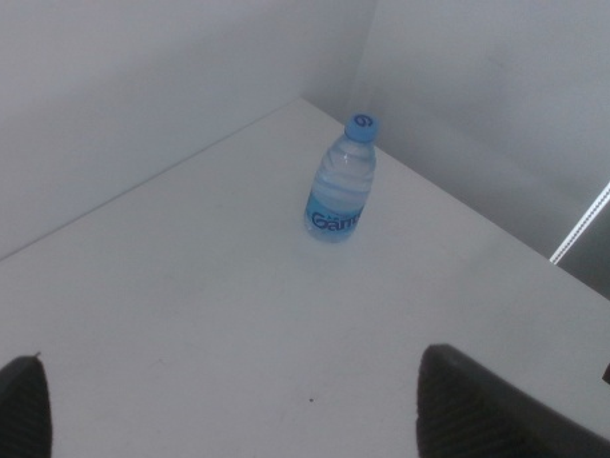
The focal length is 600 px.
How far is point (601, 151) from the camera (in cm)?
79.5
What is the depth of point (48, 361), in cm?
61.0
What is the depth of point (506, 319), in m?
0.683
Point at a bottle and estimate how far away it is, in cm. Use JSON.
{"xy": [347, 167], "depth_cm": 64.8}
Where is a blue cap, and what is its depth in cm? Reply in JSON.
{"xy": [362, 127], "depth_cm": 63.4}
